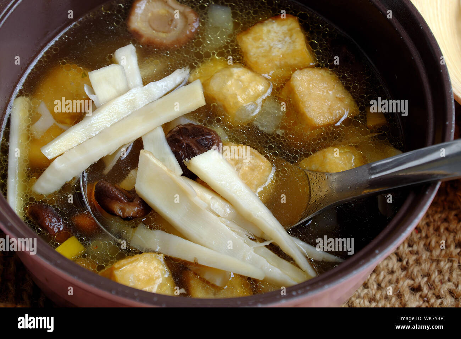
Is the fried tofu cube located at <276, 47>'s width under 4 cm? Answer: yes
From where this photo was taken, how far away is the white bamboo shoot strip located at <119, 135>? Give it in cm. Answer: 26.2 cm
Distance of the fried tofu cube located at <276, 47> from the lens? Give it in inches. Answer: 11.7 in
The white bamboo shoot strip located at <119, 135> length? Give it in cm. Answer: 7.5 cm
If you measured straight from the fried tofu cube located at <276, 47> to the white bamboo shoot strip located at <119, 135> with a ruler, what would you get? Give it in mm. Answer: 82 mm
